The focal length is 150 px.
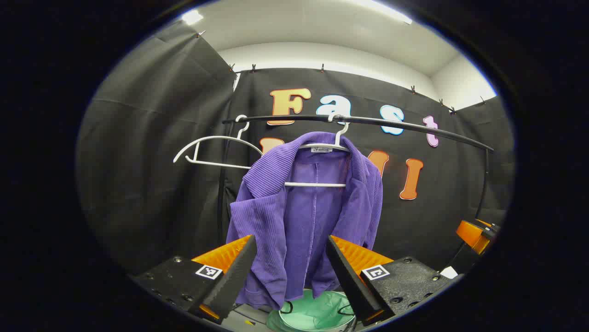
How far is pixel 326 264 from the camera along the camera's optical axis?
301 mm

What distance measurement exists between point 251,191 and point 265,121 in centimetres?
72.3

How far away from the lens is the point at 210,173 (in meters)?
0.822

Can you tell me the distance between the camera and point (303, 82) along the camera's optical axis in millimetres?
871

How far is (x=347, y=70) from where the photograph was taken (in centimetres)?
89.2

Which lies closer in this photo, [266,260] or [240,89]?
[266,260]

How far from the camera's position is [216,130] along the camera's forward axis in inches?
32.12

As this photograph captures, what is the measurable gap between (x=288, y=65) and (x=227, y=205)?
130.9 centimetres

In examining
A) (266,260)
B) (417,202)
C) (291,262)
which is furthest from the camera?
(417,202)

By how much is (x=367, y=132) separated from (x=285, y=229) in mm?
787

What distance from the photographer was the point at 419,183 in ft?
2.174

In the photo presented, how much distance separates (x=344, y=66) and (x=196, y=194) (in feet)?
5.018

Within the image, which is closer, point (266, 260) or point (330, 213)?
point (266, 260)

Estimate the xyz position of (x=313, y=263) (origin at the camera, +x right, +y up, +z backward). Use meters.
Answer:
(0.055, -0.300, -0.330)

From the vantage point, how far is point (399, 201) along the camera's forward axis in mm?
708

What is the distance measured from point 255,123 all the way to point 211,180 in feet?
1.650

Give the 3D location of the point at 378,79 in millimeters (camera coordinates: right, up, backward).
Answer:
(662, 791, -806)

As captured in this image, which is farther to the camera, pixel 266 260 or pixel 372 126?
pixel 372 126

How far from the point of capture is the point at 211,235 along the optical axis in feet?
2.581

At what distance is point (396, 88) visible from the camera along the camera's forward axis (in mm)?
770

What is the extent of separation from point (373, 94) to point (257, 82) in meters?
0.857

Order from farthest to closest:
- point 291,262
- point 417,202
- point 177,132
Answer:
point 417,202
point 177,132
point 291,262

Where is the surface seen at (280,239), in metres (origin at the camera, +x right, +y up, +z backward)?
(-0.027, -0.161, -0.264)
